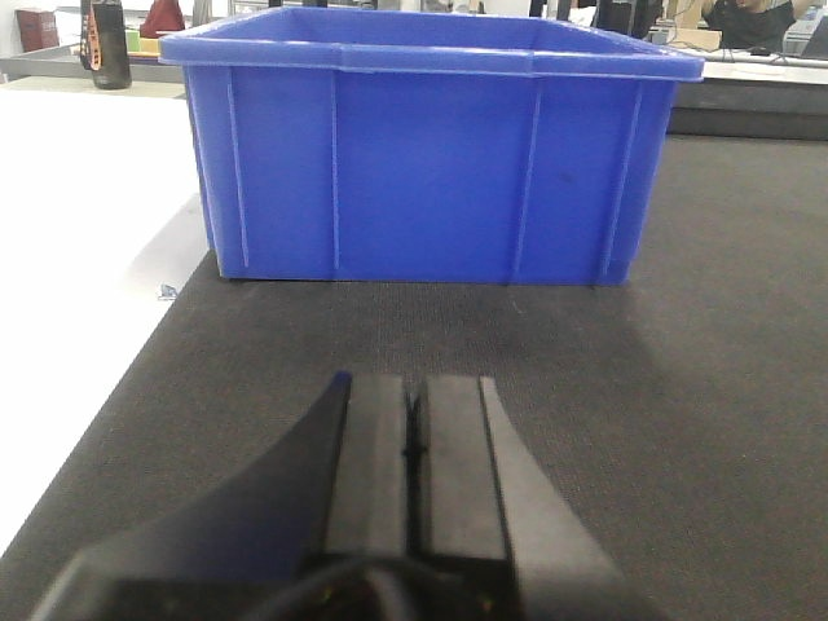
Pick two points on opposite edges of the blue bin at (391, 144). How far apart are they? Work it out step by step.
True size ≈ 31.7 cm
Edge pixels: (195, 142), (658, 149)
Apparent size = √((658 − 195)² + (149 − 142)²) = 463 px
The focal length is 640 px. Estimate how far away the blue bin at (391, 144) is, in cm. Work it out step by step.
Distance from the camera = focal length × true size / apparent size = 640 × 31.7 / 463 = 43.8 cm
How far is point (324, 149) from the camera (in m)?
0.434
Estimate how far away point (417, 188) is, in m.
0.451
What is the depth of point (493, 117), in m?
0.428
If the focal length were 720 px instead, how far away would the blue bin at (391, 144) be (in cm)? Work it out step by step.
Distance from the camera = focal length × true size / apparent size = 720 × 31.7 / 463 = 49.3 cm
